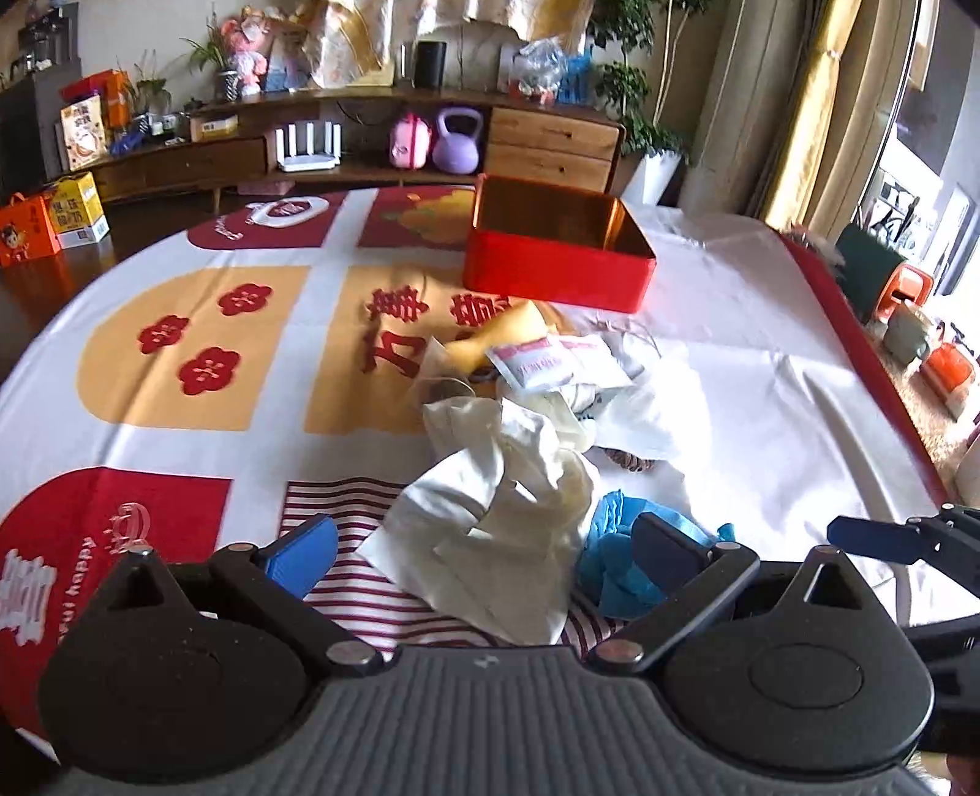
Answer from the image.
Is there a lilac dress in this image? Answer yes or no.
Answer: No
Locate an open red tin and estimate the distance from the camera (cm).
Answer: (555,276), 41.2 centimetres
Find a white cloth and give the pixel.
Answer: (503,503)
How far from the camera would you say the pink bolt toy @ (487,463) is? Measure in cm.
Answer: I don't see the pink bolt toy anywhere in the frame.
